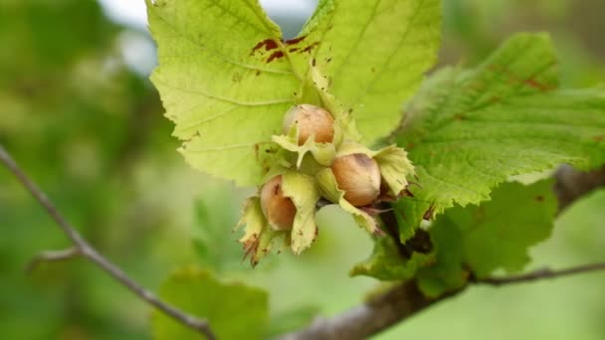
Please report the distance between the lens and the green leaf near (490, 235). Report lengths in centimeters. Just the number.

38.1

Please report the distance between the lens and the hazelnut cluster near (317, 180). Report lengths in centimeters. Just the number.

31.2

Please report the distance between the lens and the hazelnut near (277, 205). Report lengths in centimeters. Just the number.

30.7

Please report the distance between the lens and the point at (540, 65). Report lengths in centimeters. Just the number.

38.0

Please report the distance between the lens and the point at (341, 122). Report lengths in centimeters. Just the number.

31.8

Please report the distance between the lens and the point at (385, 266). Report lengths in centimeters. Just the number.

34.1

